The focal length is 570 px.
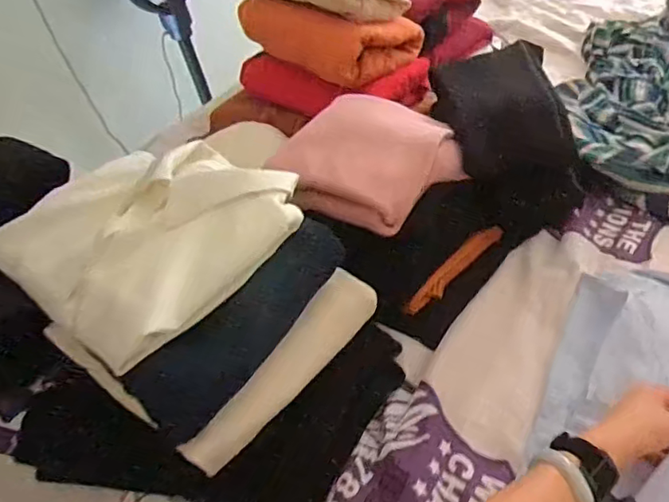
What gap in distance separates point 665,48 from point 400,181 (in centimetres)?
74.6

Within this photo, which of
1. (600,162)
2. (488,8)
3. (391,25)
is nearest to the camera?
(600,162)

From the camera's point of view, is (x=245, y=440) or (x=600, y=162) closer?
(x=245, y=440)

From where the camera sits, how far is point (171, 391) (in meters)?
0.508

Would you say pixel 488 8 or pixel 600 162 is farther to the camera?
pixel 488 8

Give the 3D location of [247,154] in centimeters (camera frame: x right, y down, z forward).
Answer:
(-11.9, -13.7, 85.1)

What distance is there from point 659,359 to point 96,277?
56.2cm

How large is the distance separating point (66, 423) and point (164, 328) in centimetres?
30.3

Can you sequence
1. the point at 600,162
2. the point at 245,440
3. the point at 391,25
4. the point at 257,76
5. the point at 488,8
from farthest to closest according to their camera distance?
the point at 488,8
the point at 257,76
the point at 391,25
the point at 600,162
the point at 245,440

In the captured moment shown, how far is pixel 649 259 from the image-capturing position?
2.326 feet

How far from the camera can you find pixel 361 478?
1.836 ft

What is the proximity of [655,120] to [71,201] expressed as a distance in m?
0.832

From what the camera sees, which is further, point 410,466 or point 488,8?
point 488,8

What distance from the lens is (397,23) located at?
0.871 metres

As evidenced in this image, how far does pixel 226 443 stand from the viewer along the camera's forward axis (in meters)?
0.514

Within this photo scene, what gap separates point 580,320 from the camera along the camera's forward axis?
0.613 m

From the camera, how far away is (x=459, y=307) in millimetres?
696

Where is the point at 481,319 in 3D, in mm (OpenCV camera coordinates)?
(184, 85, 689)

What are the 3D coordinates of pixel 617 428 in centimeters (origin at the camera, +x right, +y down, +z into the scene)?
(25.2, 15.8, 47.0)

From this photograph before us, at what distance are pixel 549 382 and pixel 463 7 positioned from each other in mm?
715

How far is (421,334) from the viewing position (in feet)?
2.196

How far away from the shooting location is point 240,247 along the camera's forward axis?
1.751 feet

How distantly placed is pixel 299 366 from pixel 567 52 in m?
0.892
